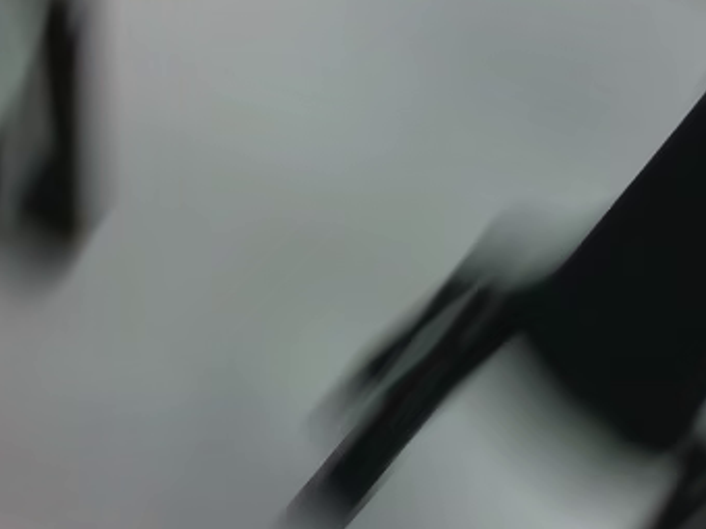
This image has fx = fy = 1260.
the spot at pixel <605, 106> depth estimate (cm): 54
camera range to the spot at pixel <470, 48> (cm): 54
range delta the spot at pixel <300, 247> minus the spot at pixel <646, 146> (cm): -9
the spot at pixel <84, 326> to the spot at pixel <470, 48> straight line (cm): 22
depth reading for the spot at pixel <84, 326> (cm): 40
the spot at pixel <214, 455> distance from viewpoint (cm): 39
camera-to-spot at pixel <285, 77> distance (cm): 49
